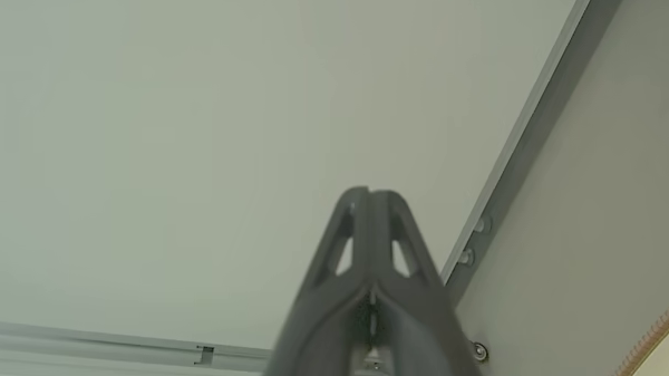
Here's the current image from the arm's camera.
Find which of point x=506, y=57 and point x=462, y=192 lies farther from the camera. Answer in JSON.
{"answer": "point x=462, y=192"}

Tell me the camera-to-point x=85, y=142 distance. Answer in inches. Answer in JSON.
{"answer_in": 33}

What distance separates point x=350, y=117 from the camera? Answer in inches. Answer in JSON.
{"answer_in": 33}

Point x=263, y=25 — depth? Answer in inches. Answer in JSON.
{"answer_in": 29}

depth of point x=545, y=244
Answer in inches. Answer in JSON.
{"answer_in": 34}

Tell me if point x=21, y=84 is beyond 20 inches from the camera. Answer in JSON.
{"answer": true}

